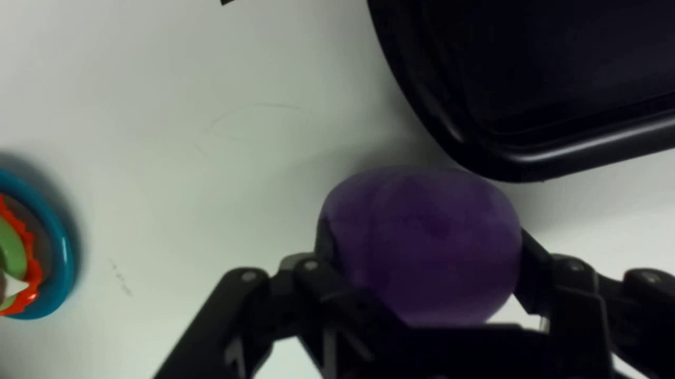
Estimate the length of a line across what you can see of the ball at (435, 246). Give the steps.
True size ≈ 6.3 cm
Edge pixels: (337, 246), (521, 246)
Size in the image = 521 − 337 = 184 px
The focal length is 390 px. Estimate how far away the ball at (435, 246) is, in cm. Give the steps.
Distance = focal length × true size ÷ size in the image = 390 × 6.3 ÷ 184 = 13.4 cm
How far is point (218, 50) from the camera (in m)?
0.19
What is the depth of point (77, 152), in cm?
22.1
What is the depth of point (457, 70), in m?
0.16
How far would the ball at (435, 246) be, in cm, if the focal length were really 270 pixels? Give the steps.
Distance = focal length × true size ÷ size in the image = 270 × 6.3 ÷ 184 = 9.2 cm
